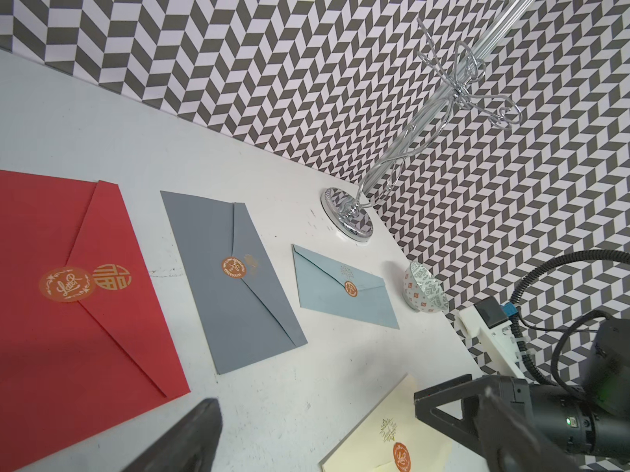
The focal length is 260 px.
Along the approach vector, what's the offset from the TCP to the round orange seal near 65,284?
~115 mm
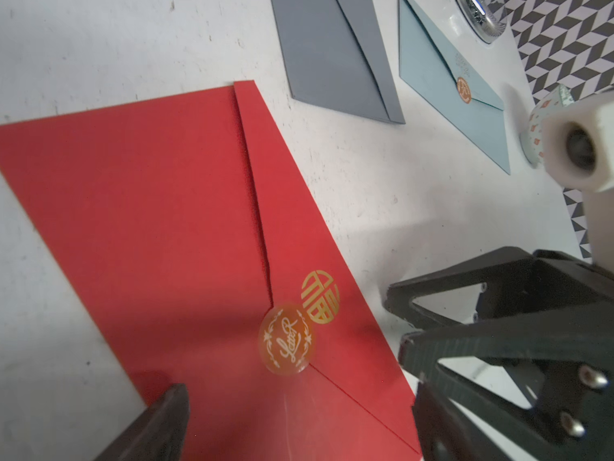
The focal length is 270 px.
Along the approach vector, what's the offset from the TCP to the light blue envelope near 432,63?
~270 mm
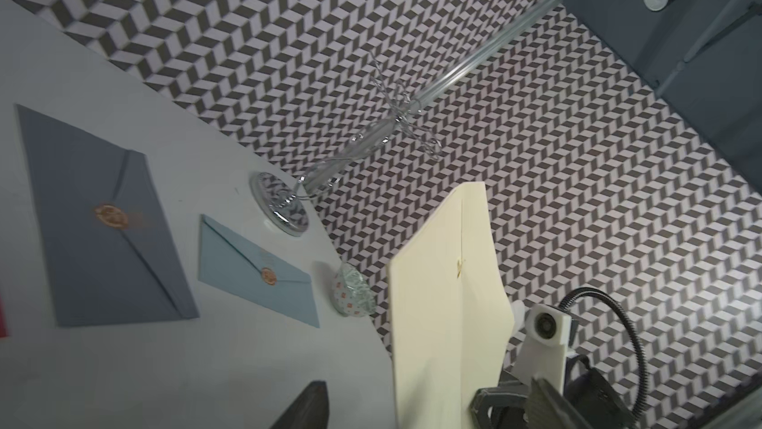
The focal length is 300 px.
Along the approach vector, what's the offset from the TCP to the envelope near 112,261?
~173 mm
